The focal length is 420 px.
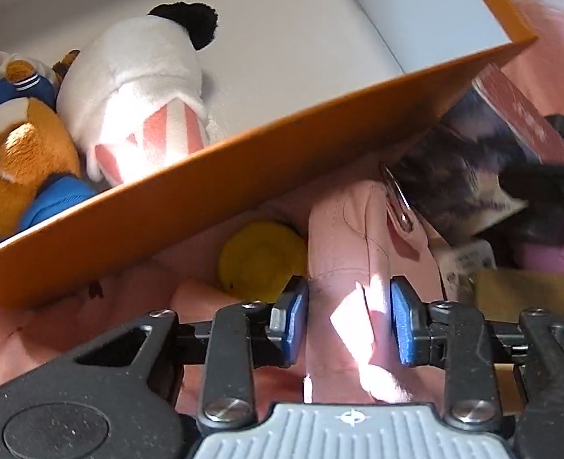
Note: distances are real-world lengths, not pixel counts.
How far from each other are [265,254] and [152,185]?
11.1cm

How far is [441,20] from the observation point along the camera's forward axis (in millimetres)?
232

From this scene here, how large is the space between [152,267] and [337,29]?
0.691 ft

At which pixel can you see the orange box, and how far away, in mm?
[248, 155], 154 mm

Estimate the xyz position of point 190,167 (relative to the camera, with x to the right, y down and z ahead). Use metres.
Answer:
(-0.030, -0.020, 0.136)

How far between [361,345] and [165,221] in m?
0.10

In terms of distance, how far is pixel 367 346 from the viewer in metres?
0.12

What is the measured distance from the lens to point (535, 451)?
0.05 metres

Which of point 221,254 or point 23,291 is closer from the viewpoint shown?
point 23,291

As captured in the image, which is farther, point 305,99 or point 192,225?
point 305,99

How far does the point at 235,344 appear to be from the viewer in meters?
0.09

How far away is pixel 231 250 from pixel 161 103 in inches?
3.53

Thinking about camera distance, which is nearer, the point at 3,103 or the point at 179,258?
the point at 3,103

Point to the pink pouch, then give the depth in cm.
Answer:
(367, 262), 14.0 cm

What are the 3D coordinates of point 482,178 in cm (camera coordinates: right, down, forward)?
(9.3, -2.3, 18.0)

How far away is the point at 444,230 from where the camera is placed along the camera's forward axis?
218 millimetres

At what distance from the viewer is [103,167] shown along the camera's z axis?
183 millimetres

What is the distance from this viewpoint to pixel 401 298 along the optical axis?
11.7cm

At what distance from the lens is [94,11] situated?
252 mm
